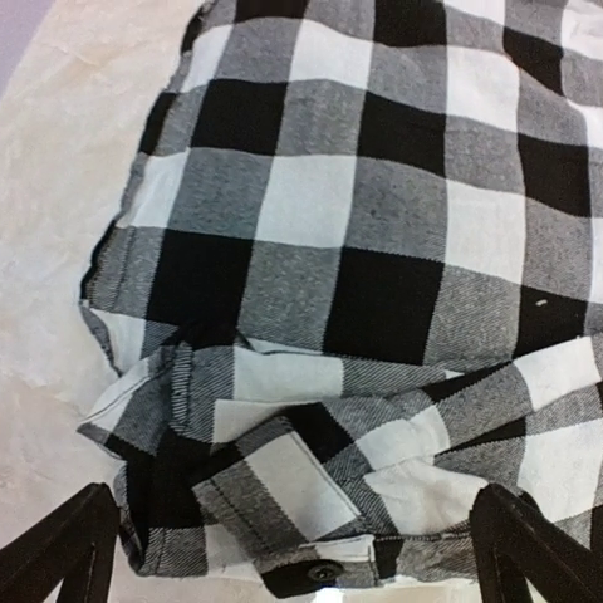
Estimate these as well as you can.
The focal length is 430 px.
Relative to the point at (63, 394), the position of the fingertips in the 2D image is lower.
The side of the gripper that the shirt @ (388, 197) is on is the right.
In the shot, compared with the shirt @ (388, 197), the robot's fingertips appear lower.
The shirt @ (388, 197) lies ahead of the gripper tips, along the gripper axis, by 106 millimetres.
